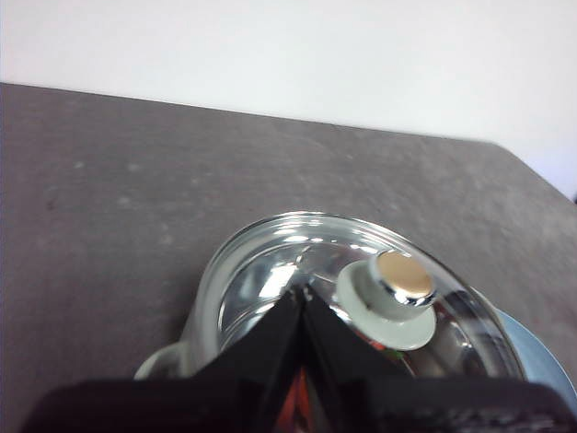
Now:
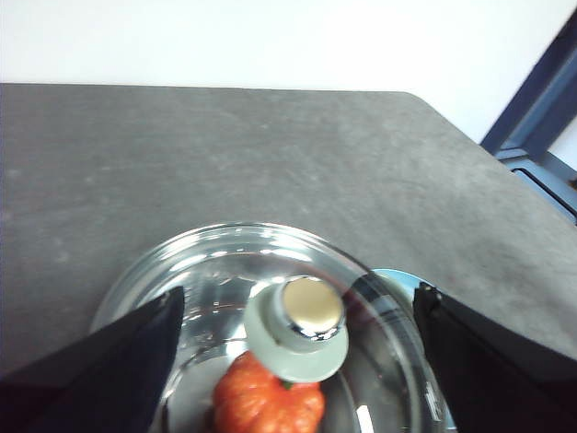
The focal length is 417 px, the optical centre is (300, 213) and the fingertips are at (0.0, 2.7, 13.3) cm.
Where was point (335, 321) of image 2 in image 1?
[426, 292]
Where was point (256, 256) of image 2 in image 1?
[345, 249]
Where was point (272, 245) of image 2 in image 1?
[361, 242]
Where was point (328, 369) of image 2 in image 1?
[416, 340]
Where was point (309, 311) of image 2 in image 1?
[402, 279]
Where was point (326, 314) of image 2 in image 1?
[418, 285]
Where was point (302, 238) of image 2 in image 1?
[390, 238]
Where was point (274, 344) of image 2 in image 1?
[365, 308]
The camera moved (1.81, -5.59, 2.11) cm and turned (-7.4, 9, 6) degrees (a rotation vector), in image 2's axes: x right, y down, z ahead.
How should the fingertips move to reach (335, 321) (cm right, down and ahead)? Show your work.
In image 1: (426, 292)
Lens distortion: small
With the camera's turn undone = (426, 292) rotated by (7.4, -9, -6) degrees = (360, 226)
Disparity in y = 226 - 321 = -95 px
Pixels from centre = 226 - 213 = 13 px
Depth = (focal length * move down - pixels from centre * move ahead) / disparity = (417 * (-5.59) - 13 * 2.11) / (-95) = (-2331.03 - 27.43) / (-95) = -2358.46 / (-95) = 24.8 cm
Right of the camera = (x - centre x) * depth / focal length = (335 - 300) * 24.8 / 417 = 2.1 cm
Down from the camera = (y - centre y) * depth / focal length = (321 - 213) * 24.8 / 417 = 6.4 cm
From the fingertips = (right, down, depth) - fingertips = (2.1, 6.4, 24.8) - (0.0, 2.7, 13.3) = (2.1, 3.7, 11.5) cm
Between the fingers? no
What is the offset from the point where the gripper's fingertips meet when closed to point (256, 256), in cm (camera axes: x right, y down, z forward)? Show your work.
In image 1: (345, 249)
Lens distortion: small
With the camera's turn undone = (345, 249) rotated by (7.4, -9, -6) degrees = (280, 194)
Disparity in y = 194 - 256 = -62 px
Pixels from centre = 194 - 213 = -19 px
Depth = (focal length * move down - pixels from centre * move ahead) / disparity = (417 * (-5.59) - (-19) * 2.11) / (-62) = (-2331.03 - (-40.09)) / (-62) = -2290.94 / (-62) = 37.0 cm
Right of the camera = (x - centre x) * depth / focal length = (256 - 300) * 37.0 / 417 = -3.9 cm
Down from the camera = (y - centre y) * depth / focal length = (256 - 213) * 37.0 / 417 = 3.8 cm
From the fingertips = (right, down, depth) - fingertips = (-3.9, 3.8, 37.0) - (0.0, 2.7, 13.3) = (-3.9, 1.1, 23.7) cm
Between the fingers? no
